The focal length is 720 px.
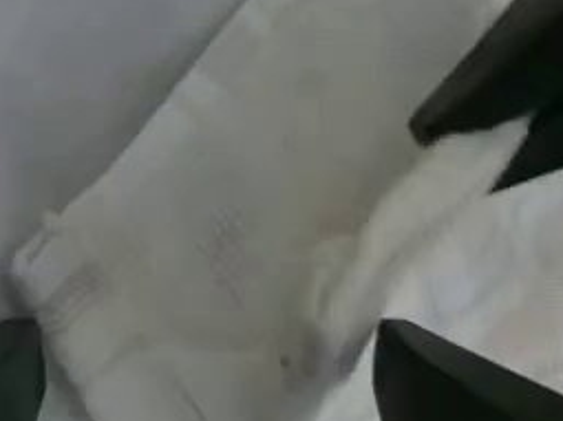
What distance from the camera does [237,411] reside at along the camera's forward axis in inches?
4.61

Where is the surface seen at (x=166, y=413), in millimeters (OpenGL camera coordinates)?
(-18, -32, -111)

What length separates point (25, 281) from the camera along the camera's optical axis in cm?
9.8

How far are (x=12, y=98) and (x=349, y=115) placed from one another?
0.066 meters

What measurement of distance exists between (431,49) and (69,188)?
0.083 m

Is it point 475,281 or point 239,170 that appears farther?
point 475,281

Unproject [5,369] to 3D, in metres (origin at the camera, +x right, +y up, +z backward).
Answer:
(-0.032, -0.019, -0.080)

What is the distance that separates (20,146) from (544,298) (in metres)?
0.115

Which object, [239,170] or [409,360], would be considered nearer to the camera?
[409,360]

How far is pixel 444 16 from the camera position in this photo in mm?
158

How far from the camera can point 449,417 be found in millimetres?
87

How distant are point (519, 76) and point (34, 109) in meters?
0.067

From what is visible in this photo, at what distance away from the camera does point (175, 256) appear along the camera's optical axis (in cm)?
11.4

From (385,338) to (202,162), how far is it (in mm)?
41

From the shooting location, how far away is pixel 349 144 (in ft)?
0.452

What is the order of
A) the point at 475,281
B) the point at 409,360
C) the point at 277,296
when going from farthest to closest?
the point at 475,281, the point at 277,296, the point at 409,360

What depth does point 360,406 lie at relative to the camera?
5.08 inches

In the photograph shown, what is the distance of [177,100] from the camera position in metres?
0.121

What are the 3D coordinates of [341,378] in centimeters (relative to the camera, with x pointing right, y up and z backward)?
(0.9, -2.8, -12.4)

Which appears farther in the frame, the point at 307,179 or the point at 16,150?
the point at 307,179

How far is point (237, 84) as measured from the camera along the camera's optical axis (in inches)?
5.10

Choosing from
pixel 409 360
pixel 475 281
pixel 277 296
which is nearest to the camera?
pixel 409 360
